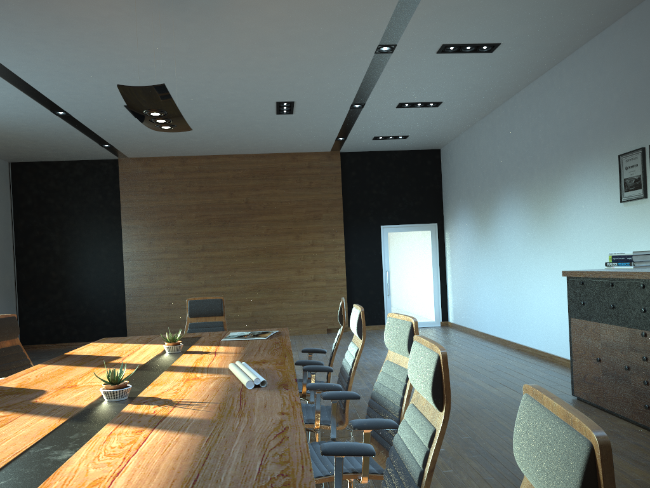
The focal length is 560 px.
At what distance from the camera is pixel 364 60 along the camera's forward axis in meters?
6.42

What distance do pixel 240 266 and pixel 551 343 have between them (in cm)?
623

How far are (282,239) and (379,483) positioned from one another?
26.8 feet

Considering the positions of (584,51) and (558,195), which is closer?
(584,51)

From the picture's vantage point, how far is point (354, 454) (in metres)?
2.20

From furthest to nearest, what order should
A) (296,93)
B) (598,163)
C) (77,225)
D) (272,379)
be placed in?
(77,225) → (296,93) → (598,163) → (272,379)

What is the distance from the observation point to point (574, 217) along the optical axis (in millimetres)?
6655

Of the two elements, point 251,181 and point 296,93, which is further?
point 251,181

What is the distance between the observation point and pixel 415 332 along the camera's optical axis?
274cm

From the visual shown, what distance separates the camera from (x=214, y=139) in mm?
9955

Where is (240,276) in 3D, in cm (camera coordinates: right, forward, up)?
(-170, 1135, -12)

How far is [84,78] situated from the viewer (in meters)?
6.58

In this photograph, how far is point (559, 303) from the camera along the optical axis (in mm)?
7099

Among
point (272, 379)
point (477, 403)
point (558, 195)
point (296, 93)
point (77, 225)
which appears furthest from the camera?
point (77, 225)

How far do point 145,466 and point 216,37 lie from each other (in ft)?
16.0

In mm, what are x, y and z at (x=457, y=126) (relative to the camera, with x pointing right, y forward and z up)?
(2335, 9874, 2513)

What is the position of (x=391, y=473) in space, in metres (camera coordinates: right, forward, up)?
(0.24, 2.05, -0.74)

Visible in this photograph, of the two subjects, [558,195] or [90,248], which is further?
[90,248]

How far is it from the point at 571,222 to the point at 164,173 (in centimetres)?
773

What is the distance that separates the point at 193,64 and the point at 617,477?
562 centimetres

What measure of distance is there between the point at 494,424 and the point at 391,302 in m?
7.07

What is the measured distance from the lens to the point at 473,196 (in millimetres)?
9991

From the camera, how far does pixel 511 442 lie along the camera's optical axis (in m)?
4.23
